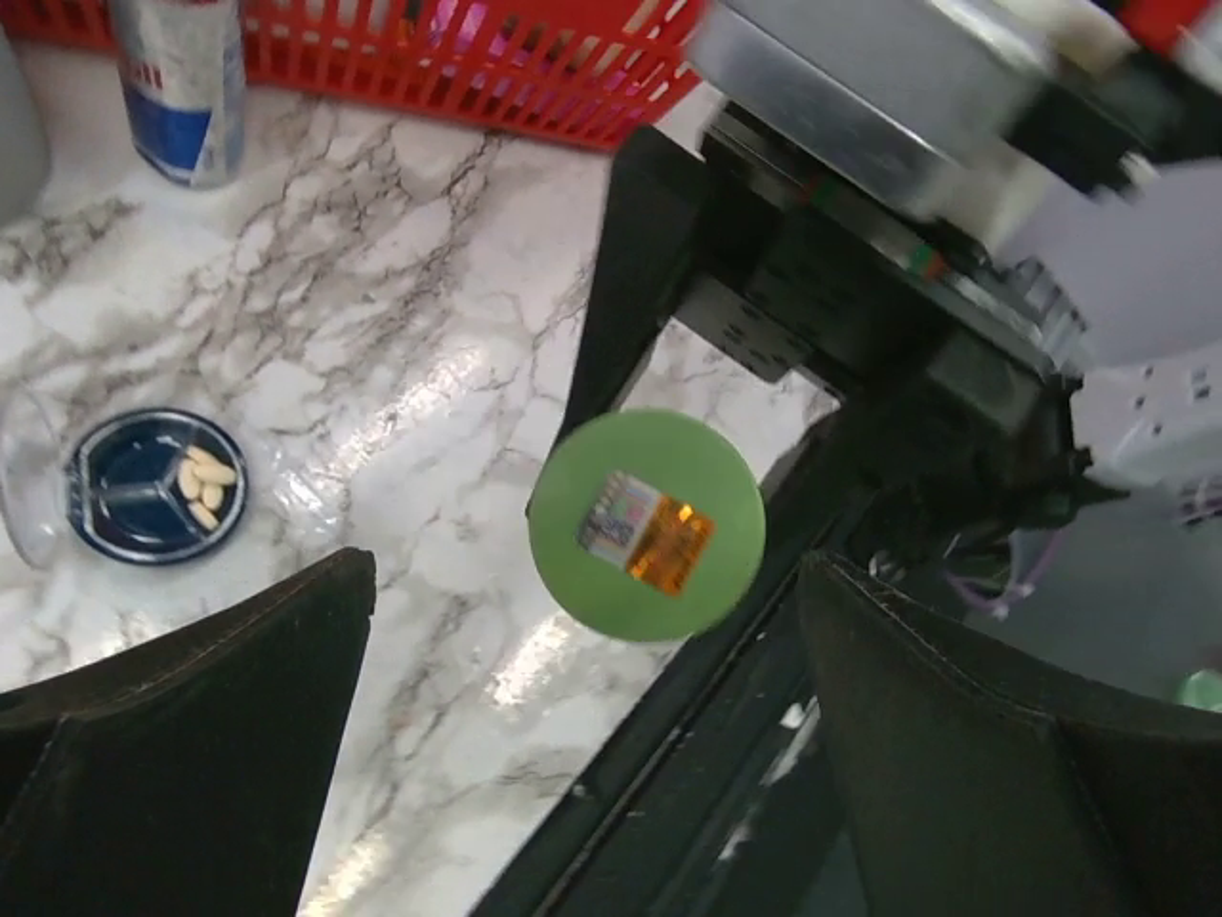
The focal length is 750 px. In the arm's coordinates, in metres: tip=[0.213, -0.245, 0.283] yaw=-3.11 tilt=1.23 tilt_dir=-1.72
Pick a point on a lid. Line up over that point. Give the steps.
Lid: pixel (646, 505)
Where the gripper would land: (571, 567)
Offset right in the image ≈ 0.012 m
Offset up in the image ≈ 0.013 m
Image right, in the arm's axes = (cos(yaw), sin(yaw)) = (cos(-3.11), sin(-3.11)) = (-1.000, -0.032)
Image up, in the arm's axes = (-sin(yaw), cos(yaw)) = (0.032, -1.000)
Move = offset right × image right + offset up × image up = 0.012 × (-1.000, -0.032) + 0.013 × (0.032, -1.000) = (-0.012, -0.013) m
Target = tip + move = (0.213, -0.245) + (-0.012, -0.013) = (0.201, -0.258) m
Length of the move = √((-0.012)² + (-0.013)²) = 0.018 m
Lined up before the move (within 0.02 m)? 0.018 < 0.02, so yes
